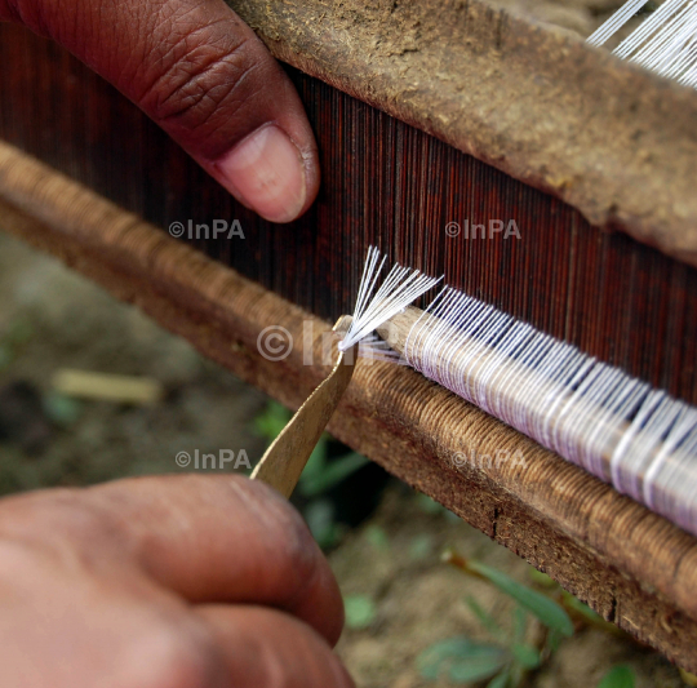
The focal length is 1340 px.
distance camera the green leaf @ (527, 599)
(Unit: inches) 11.4 in, roughly.
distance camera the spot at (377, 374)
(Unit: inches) 10.8 in, roughly.
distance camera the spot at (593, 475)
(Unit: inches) 9.6 in, roughly.
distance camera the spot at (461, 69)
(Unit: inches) 9.6 in, roughly.
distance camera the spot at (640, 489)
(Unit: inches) 9.1 in, roughly.
